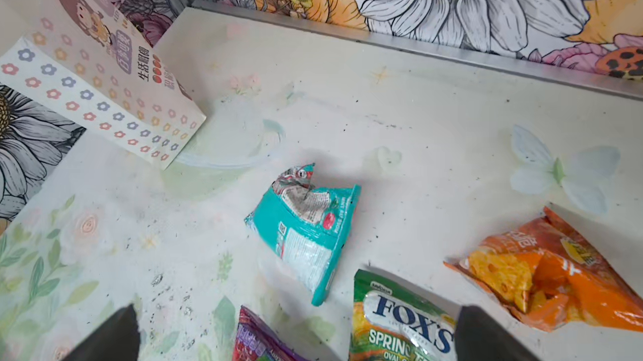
### If a marble started at the orange packet located at <536, 267> and rolled straight toward the right edge of the photo, would it cross the photo's centre line?
No.

### Scanning the photo from the right edge inward, does the orange packet located at <536, 267> show up earlier than the teal packet located at <302, 217>?
Yes.

